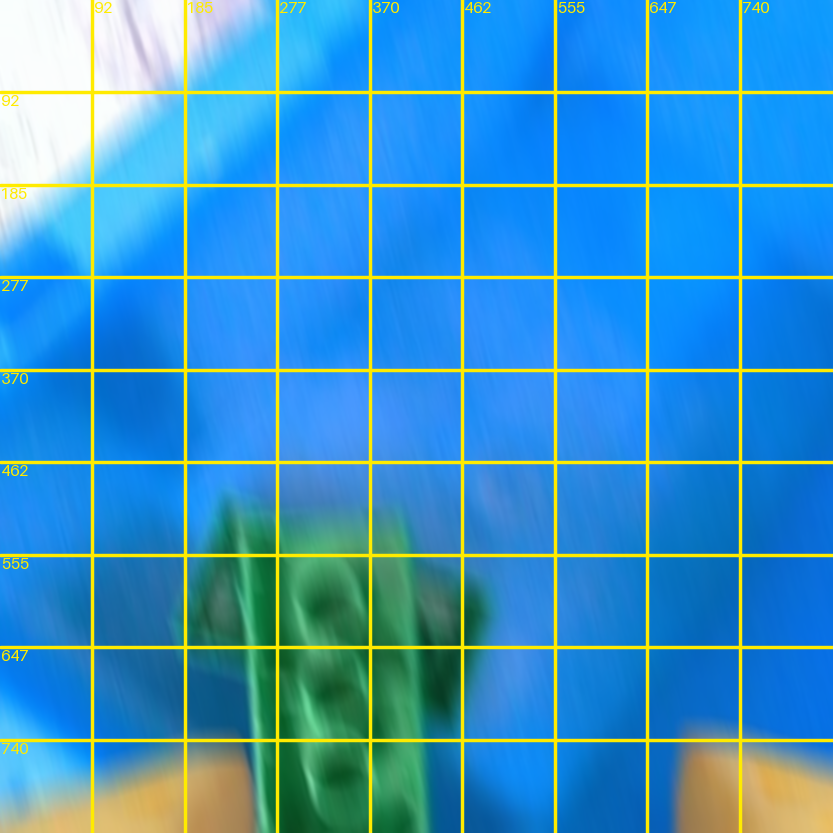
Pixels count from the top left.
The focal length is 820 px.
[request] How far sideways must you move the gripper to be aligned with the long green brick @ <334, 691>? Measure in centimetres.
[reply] left 2.4 centimeters
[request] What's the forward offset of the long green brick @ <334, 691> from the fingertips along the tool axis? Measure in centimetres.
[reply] 5.4 centimeters
